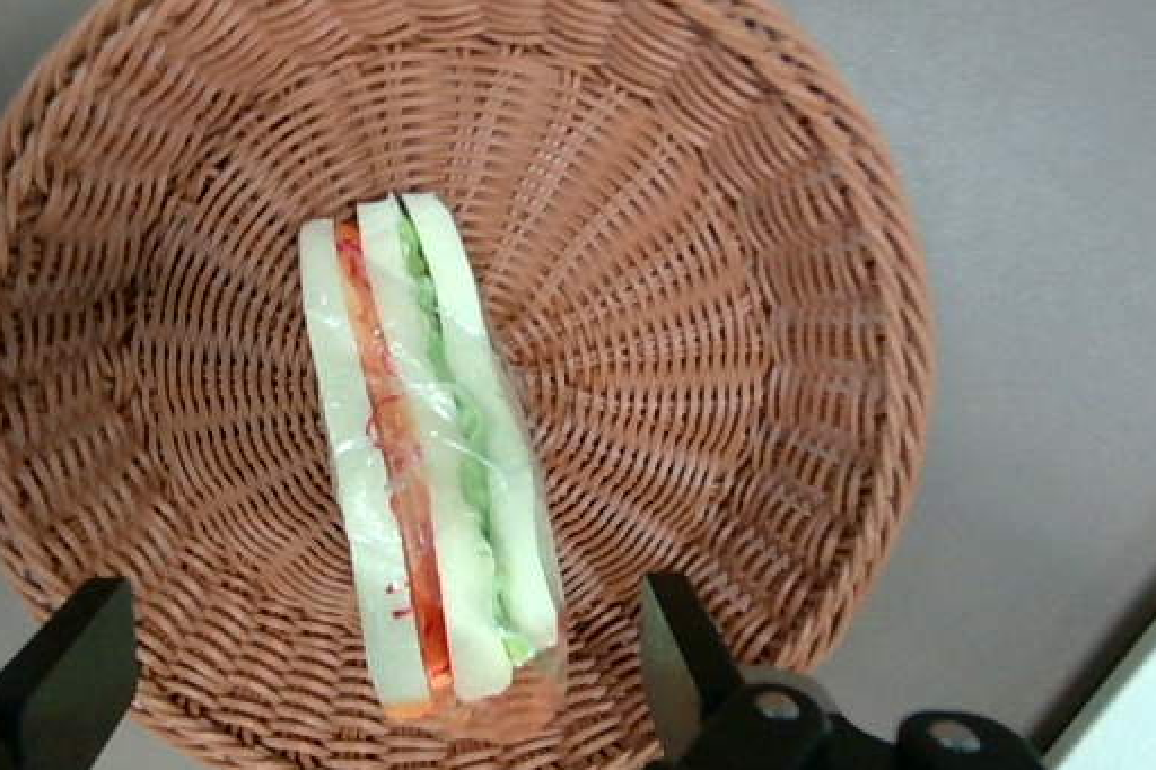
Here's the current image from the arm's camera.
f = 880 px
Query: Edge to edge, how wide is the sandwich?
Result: 5.1 cm
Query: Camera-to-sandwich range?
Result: 21.6 cm
